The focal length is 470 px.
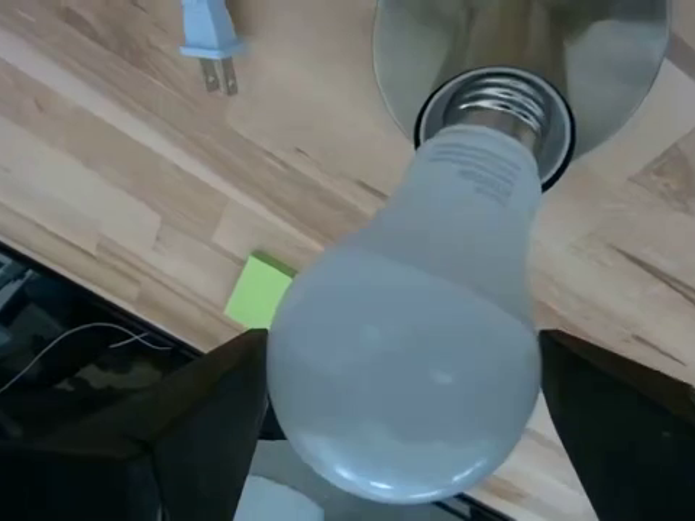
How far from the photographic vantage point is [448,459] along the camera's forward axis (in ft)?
0.256

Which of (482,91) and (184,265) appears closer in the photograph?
(482,91)

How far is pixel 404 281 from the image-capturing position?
0.082 metres

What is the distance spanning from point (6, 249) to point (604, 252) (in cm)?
43.3

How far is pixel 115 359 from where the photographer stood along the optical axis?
0.912m

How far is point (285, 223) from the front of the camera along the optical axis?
0.272 meters

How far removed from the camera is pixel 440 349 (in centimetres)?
7.8

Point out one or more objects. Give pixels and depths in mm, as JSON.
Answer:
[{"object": "globe", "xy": [316, 333], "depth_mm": 84}]

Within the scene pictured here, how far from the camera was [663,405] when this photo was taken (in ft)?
0.218

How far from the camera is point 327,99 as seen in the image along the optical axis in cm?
21.1

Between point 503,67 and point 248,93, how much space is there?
0.473 ft

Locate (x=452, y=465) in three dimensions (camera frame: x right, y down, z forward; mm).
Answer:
(18, 35, 78)

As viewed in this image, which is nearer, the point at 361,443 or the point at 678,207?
the point at 361,443

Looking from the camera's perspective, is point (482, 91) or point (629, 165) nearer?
point (482, 91)

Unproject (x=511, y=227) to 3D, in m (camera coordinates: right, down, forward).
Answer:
(0.035, -0.007, 0.099)

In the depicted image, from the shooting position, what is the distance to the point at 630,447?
0.073 m

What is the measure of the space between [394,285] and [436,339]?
12 mm

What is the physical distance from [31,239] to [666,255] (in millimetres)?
421
